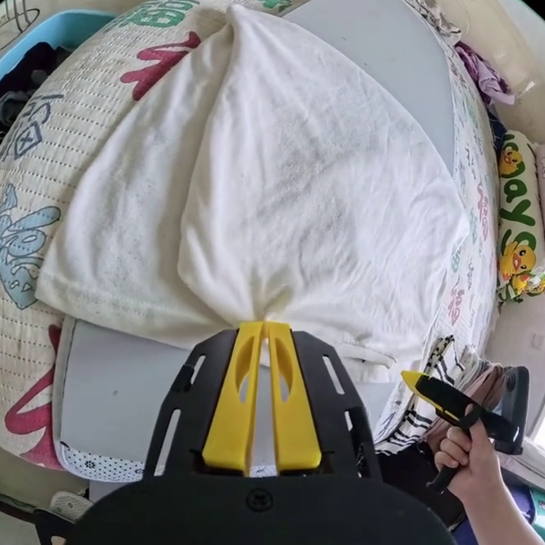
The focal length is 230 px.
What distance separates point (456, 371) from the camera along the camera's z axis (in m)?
0.461

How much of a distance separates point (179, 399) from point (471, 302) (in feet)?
2.369

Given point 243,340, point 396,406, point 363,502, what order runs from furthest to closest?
point 396,406 → point 243,340 → point 363,502

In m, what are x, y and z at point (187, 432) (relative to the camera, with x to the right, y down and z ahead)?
(-0.027, 0.049, 0.057)

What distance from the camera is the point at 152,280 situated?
12.6 centimetres

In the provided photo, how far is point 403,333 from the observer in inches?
10.27

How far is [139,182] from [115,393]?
13.5 cm

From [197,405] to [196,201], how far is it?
0.360 ft

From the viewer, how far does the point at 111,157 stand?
0.374ft

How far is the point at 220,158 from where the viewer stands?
0.134 metres

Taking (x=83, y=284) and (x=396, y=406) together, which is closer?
(x=83, y=284)

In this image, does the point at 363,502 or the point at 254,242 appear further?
the point at 254,242

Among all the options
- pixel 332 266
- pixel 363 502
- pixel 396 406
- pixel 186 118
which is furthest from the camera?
pixel 396 406

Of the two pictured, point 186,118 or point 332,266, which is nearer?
point 186,118

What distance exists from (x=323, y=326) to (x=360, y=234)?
87 mm

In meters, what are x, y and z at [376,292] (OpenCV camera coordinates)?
(0.104, 0.017, 0.219)

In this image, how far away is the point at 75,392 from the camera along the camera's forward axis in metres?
0.101

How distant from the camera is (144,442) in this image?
4.85 inches

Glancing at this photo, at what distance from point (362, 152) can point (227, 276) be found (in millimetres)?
163

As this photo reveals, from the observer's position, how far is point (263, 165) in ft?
0.494

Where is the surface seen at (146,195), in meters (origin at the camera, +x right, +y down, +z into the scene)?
(-0.073, -0.048, 0.123)

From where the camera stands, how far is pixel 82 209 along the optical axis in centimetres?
10.6

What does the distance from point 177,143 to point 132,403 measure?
0.567 ft
